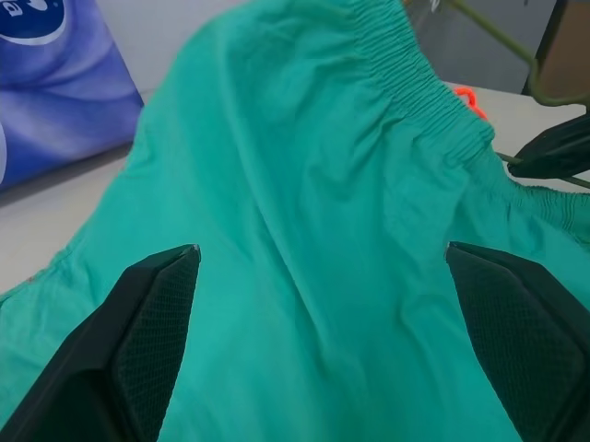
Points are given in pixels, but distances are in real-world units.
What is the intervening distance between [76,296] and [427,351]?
0.226 meters

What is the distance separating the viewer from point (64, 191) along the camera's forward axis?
390 mm

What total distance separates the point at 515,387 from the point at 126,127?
0.459 m

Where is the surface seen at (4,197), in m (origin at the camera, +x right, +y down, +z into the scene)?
(-0.309, -0.025, 0.381)

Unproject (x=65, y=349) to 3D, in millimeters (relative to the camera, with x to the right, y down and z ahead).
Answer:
(-39, 22, 61)

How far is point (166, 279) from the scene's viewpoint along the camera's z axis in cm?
8.1

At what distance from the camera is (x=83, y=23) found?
39.6 centimetres

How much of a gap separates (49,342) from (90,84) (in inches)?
11.87

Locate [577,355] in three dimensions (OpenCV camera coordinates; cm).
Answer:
(4.6, 2.2, 5.8)

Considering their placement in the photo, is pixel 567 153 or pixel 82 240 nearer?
pixel 567 153

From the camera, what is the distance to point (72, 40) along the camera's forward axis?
388mm

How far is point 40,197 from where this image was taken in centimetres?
38.2

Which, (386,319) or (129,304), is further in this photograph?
(386,319)

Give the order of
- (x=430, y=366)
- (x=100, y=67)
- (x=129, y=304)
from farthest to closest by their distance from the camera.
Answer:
(x=100, y=67) → (x=430, y=366) → (x=129, y=304)

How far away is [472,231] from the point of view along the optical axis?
18.7cm

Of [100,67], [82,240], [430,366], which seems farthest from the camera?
[100,67]

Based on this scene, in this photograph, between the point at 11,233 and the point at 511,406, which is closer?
the point at 511,406

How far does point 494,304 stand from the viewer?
0.080 metres

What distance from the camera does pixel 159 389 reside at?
0.073 metres

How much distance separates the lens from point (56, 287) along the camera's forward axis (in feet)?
0.866

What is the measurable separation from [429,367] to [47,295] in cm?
26.3
